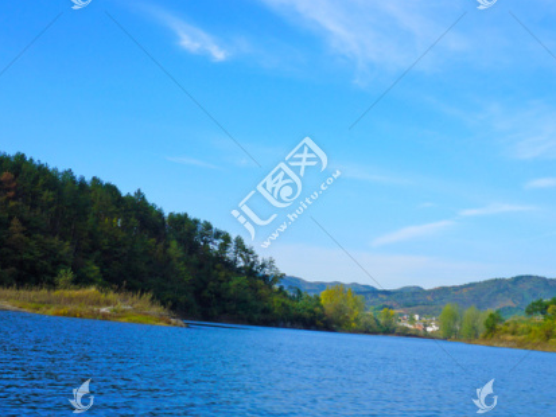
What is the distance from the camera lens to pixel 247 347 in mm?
62752

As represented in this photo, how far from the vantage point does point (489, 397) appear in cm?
3399

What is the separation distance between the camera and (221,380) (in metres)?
31.8

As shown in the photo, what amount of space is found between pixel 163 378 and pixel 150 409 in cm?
894

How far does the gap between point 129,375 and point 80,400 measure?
32.7 feet

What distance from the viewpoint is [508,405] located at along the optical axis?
31.9m

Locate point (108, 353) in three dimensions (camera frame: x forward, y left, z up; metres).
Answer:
(39.71, 11.01, -9.43)

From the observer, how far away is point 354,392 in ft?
103

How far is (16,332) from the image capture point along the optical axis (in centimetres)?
4673

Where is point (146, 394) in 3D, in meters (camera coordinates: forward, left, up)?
(24.62, 5.30, -7.52)

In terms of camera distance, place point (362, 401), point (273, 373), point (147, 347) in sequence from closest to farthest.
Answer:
point (362, 401) < point (273, 373) < point (147, 347)

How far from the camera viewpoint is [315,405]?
84.0 feet

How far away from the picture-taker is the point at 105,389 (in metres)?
24.7

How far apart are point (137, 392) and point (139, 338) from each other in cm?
3497

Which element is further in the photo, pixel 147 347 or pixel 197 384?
pixel 147 347

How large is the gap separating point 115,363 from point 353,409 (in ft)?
49.4

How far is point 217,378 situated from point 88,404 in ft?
41.2

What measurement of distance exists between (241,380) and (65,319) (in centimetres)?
5211

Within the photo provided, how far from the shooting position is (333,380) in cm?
3668

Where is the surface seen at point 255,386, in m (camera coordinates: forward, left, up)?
(30.18, 1.12, -8.84)

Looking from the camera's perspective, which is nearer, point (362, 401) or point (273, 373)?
point (362, 401)

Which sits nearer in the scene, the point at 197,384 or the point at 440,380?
the point at 197,384

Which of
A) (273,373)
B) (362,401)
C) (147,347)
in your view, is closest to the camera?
(362,401)
